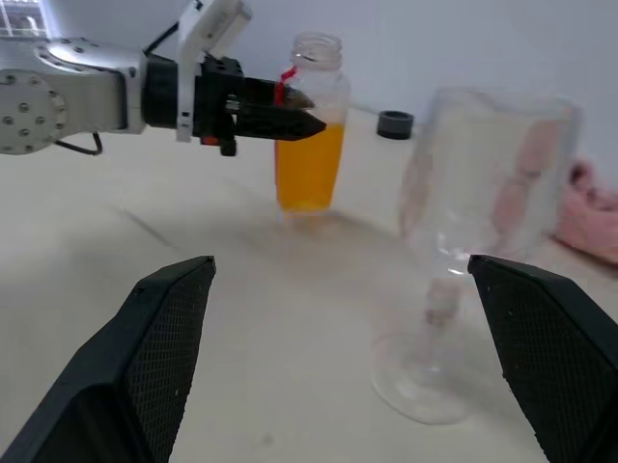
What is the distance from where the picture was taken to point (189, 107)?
0.28 m

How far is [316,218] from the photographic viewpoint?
1.325 feet

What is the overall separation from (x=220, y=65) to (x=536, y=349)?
0.939 feet

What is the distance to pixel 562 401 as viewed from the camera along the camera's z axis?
6.8 cm

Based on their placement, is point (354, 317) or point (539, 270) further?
point (354, 317)

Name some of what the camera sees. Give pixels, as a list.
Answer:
- glass (478, 240)

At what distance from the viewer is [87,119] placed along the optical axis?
0.27m

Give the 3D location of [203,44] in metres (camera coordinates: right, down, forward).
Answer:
(-0.074, -0.136, 0.269)

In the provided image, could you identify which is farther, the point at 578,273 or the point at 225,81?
the point at 578,273

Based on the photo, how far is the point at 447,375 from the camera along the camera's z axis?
0.799 ft

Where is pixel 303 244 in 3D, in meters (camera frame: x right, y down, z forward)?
(-0.003, 0.010, 0.361)

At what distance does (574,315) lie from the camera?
6.7 cm

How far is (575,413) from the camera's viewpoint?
0.07 metres

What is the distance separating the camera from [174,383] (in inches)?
2.86

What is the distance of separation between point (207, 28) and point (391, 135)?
1.481ft

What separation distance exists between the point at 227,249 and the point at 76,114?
157 millimetres

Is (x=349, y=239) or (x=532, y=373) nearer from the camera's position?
(x=532, y=373)

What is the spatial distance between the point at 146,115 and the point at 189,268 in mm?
244
